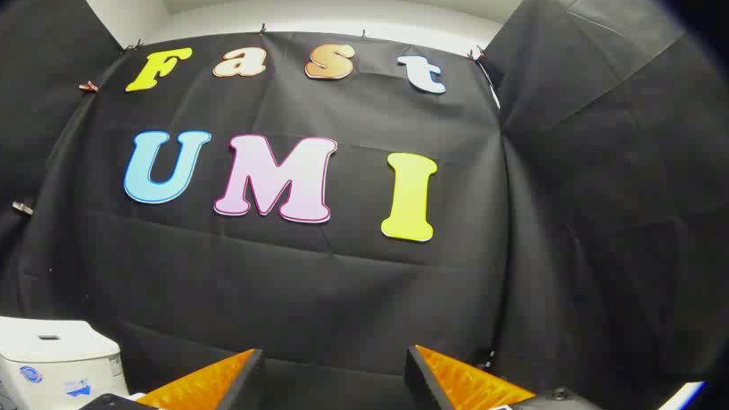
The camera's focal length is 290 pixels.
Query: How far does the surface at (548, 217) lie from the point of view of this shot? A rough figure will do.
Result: It's 0.78 m away.
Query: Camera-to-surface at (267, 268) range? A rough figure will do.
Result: Estimated at 0.77 m.
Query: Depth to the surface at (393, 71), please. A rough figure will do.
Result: Somewhere near 1.16 m.
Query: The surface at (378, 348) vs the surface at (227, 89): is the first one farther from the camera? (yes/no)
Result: no
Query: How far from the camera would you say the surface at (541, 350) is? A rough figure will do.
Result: Close to 0.60 m.
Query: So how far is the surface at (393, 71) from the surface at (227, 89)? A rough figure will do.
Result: Estimated: 0.70 m.
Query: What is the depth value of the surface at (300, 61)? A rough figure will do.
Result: The camera is 1.12 m from the surface at (300, 61).
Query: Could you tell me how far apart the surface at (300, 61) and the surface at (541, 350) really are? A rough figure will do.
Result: They're about 1.50 m apart.
